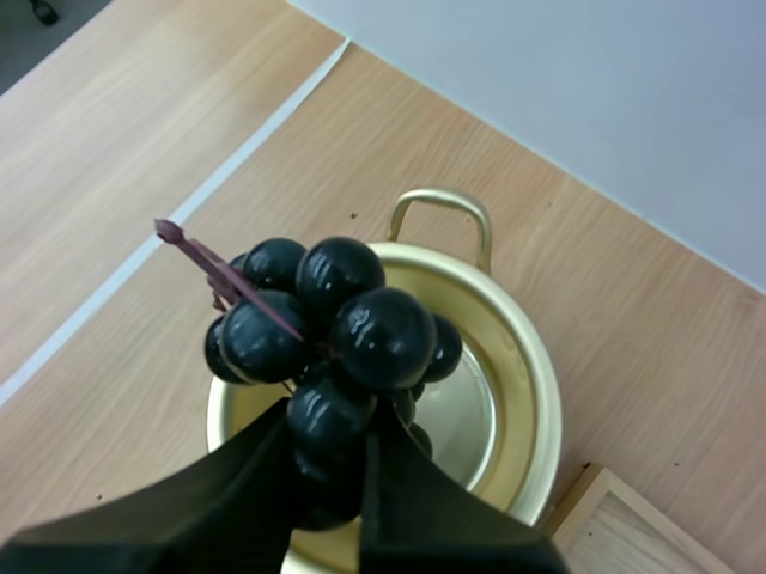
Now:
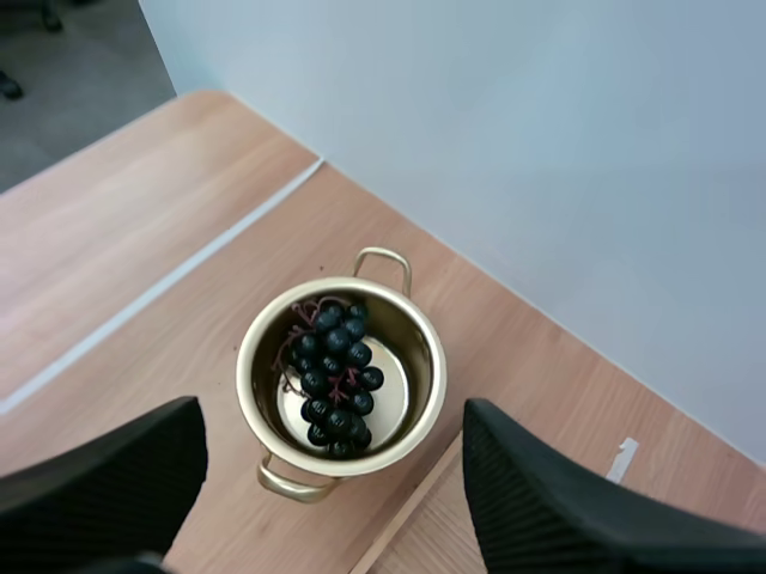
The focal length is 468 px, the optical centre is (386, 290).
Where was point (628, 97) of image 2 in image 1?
out of view
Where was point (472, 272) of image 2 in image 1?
[594, 202]
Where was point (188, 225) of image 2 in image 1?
[166, 165]
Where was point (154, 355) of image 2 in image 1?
[130, 363]
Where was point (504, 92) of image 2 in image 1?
out of view
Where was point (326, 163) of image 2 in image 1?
[355, 44]
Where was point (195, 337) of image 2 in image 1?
[181, 334]
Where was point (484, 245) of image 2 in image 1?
[619, 158]
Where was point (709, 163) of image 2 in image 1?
out of view
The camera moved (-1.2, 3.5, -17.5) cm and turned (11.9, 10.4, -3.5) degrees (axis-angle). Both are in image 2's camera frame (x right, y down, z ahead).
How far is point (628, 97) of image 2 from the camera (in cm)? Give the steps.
In image 1: out of view, so can't triangulate
Estimated depth ≈ 28.4 cm
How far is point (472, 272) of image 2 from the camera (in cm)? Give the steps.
In image 1: (594, 202)
Lens distortion: small
Without the rotation = (594, 202) rotated by (-11.9, -10.4, 3.5) degrees = (498, 312)
Disparity in y = 312 - 272 = 40 px
Pixels from centre = 312 - 290 = 22 px
Depth = (focal length * move down - pixels from centre * move ahead) / disparity = (468 * 3.5 - 22 * (-17.5)) / 40 = (1638 - (-385)) / 40 = 2023 / 40 = 50.6 cm
